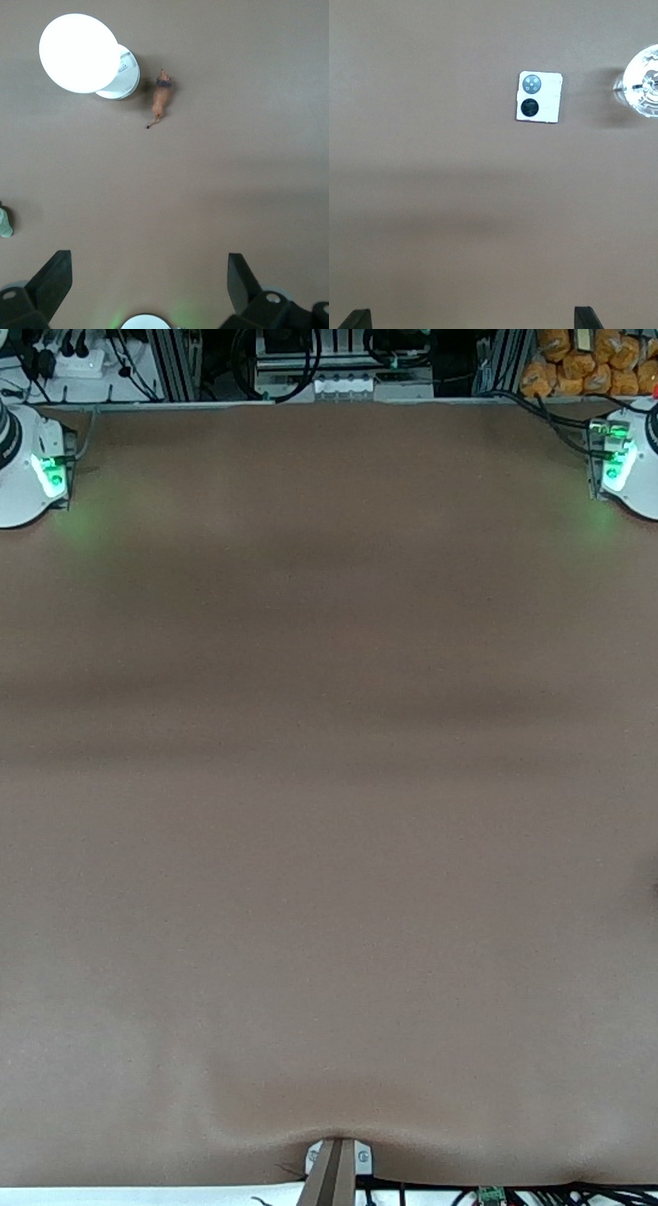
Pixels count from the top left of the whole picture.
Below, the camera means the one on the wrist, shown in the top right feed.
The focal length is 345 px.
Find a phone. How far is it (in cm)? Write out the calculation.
Location: (538, 97)
Opposite edges: (537, 121), (540, 71)
Size in pixels = sqrt((540 - 537)^2 + (121 - 71)^2) = 50 px
Actual size: about 8.6 cm
Depth = focal length * actual size / size in pixels = 345 * 8.6 / 50 = 59.3 cm
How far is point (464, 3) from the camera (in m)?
0.594
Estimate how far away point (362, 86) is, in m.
0.641
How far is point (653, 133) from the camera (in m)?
0.607
